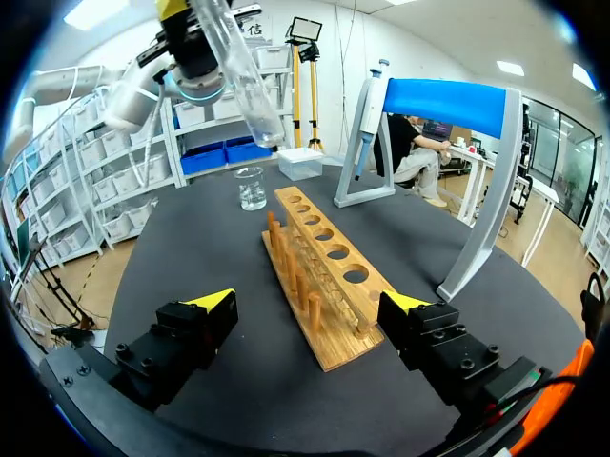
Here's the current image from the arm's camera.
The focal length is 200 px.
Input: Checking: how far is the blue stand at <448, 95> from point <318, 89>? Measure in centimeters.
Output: Estimated: 241.9 centimetres.
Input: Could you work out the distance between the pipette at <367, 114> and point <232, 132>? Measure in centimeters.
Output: They're about 215.5 centimetres apart.
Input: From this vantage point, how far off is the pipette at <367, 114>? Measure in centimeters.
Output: It's 28.8 centimetres away.
